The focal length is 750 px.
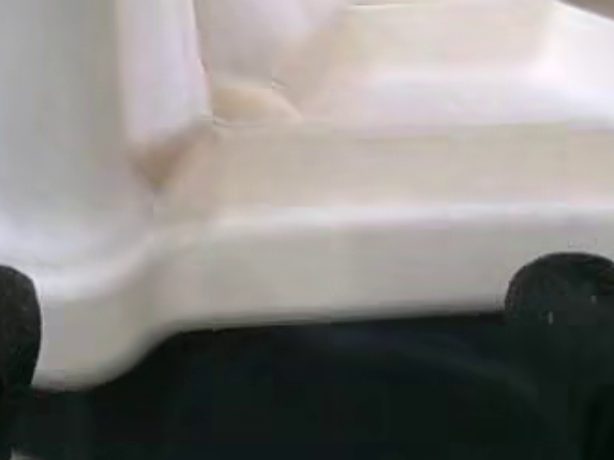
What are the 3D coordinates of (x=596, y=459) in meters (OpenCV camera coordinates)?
(0.030, 0.024, 0.084)

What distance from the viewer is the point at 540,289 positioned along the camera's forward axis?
0.096 m

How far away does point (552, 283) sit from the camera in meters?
0.094

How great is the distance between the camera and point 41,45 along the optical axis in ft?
0.503

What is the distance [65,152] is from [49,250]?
0.085 feet

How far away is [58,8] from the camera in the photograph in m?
0.150

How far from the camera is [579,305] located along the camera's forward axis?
8.9cm

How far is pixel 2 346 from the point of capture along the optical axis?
0.082 metres

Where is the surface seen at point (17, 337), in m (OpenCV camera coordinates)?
(-0.035, 0.013, 0.087)

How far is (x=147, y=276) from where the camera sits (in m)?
0.192

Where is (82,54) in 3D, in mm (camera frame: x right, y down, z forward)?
(-50, -39, 158)

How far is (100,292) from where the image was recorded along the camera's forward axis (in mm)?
182

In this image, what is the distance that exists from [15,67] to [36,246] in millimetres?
46

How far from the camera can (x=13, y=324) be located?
0.086 meters
